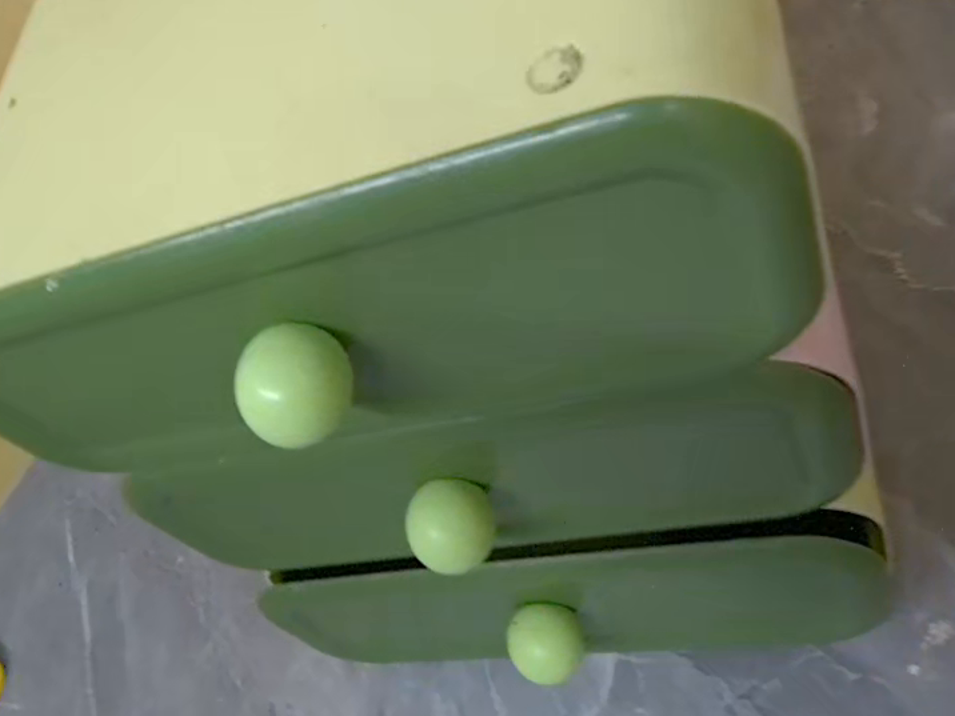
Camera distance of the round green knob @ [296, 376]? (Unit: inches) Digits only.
6.9
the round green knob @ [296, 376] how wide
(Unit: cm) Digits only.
2.3
